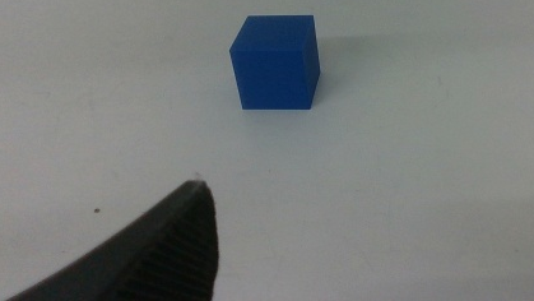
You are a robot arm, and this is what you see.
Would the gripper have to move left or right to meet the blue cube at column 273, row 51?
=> left
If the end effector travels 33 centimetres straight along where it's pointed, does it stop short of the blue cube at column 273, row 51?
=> no
